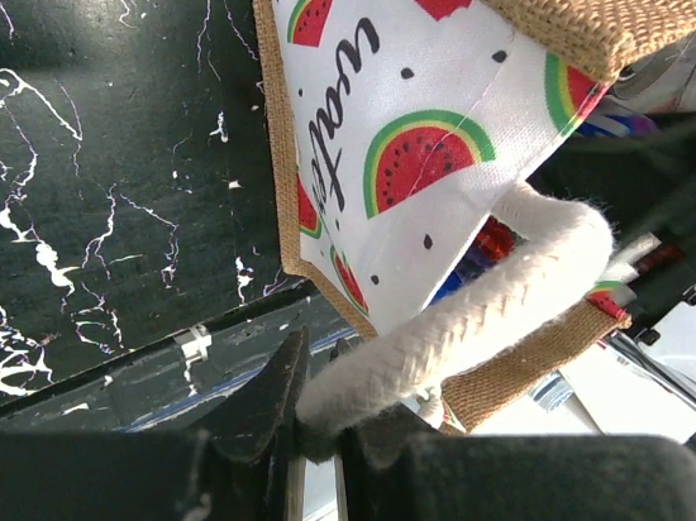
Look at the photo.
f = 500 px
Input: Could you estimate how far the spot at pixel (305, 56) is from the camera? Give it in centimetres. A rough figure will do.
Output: roughly 18 cm
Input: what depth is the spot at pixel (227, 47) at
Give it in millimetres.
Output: roughly 215 mm
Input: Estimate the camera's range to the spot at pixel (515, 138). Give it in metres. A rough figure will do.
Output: roughly 0.13 m
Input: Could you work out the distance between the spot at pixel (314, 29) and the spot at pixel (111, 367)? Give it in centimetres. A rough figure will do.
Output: roughly 23 cm
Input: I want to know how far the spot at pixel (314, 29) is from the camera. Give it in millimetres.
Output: roughly 179 mm
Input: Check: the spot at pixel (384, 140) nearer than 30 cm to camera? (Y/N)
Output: Y
